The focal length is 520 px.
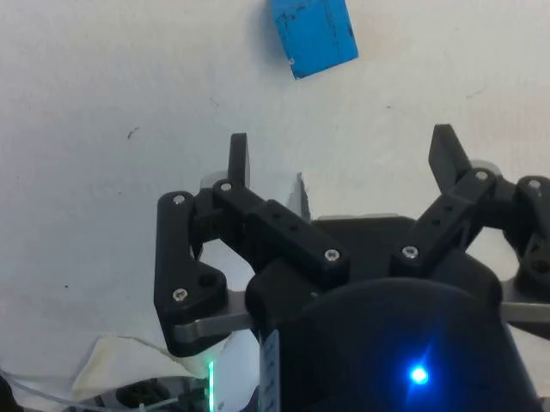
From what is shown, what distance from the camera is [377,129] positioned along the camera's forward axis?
0.472 meters

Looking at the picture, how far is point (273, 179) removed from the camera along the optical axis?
0.500 m

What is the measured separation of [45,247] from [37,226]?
0.092ft

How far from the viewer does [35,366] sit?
2.136 ft

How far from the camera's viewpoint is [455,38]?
0.424 metres

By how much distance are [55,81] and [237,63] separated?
149 millimetres

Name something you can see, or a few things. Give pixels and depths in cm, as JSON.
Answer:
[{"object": "blue cube", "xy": [313, 33], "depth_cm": 36.2}]

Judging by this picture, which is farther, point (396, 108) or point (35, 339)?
point (35, 339)

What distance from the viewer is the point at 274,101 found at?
449mm

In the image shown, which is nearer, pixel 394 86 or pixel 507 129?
pixel 394 86

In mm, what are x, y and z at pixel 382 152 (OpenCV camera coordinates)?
(99, -59, 488)

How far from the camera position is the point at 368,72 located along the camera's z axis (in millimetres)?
438

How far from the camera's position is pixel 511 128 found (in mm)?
479

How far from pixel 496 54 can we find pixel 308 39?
17.4 centimetres

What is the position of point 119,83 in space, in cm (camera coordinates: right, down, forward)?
(-12.9, -10.8, 43.2)

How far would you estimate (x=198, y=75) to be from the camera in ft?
1.413

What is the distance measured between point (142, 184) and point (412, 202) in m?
0.267

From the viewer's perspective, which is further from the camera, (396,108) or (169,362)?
(169,362)
